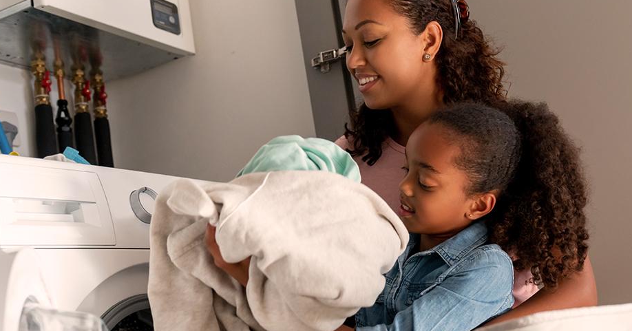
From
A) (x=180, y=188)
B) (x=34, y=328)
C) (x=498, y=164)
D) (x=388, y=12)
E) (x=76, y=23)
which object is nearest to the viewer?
(x=34, y=328)

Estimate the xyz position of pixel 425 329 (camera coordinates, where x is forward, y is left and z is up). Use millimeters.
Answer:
(1044, -149, -223)

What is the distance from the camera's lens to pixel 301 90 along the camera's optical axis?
202 cm

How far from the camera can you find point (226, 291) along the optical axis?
0.95 m

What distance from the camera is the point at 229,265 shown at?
0.92 meters

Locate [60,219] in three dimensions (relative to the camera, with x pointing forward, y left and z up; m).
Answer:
(1.11, 0.38, -0.08)

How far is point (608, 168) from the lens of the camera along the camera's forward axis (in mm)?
1644

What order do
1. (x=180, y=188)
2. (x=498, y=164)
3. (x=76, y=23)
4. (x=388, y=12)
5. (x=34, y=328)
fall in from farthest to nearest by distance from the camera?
(x=76, y=23) → (x=388, y=12) → (x=498, y=164) → (x=180, y=188) → (x=34, y=328)

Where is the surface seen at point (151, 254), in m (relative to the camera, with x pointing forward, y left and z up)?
(0.95, 0.21, -0.11)

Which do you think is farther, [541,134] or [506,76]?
[506,76]

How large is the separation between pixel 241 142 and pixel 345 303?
50.4 inches

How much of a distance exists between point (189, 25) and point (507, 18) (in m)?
0.94

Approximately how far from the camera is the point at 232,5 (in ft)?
7.10

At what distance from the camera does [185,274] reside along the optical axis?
0.95m

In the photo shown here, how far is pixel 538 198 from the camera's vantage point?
121cm

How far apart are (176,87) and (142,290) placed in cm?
114

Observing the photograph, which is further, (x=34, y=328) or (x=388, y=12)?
(x=388, y=12)

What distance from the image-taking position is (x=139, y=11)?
2.04 m

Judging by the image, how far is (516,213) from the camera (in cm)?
123

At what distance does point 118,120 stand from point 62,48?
1.13 ft

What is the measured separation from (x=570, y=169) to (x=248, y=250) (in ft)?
2.13

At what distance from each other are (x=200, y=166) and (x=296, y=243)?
1.36 metres
